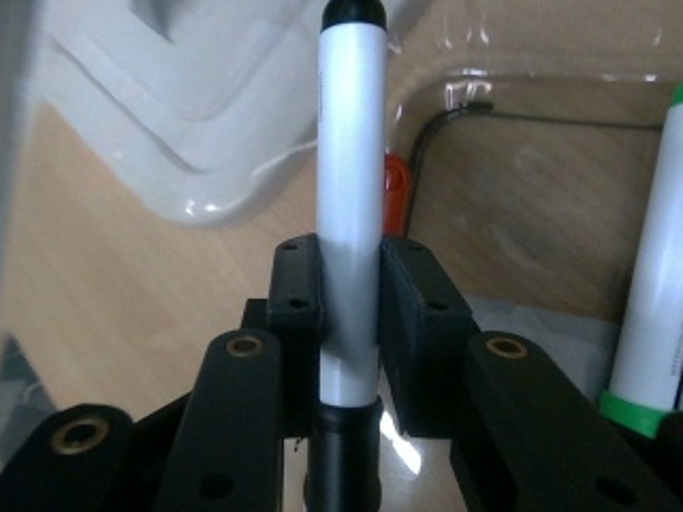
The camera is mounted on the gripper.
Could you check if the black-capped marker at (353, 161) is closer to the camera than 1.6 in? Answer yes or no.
no

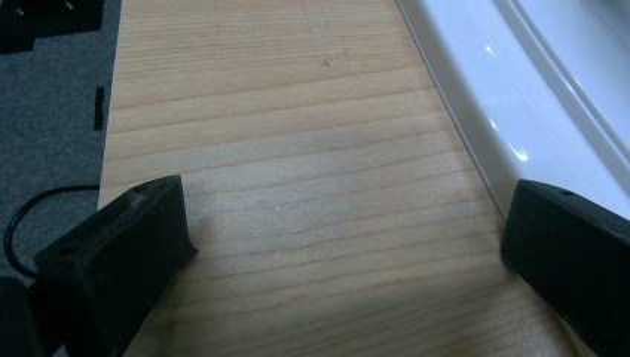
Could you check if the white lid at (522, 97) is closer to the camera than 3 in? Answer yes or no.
no

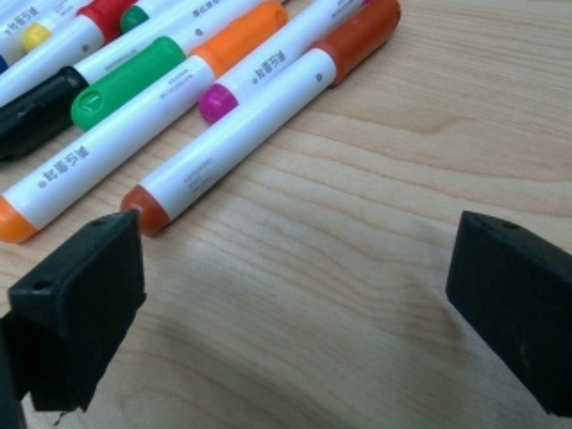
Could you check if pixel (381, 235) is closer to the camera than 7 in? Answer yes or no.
yes

